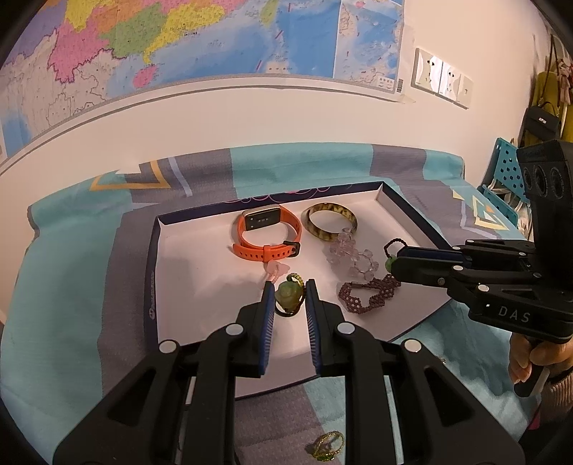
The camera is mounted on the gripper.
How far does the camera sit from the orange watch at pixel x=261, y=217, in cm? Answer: 23.2 centimetres
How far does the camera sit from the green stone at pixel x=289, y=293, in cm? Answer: 11.7 centimetres
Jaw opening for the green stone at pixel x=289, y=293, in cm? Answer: 1.4 centimetres
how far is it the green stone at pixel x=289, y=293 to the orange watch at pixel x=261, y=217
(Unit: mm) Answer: 129 millimetres
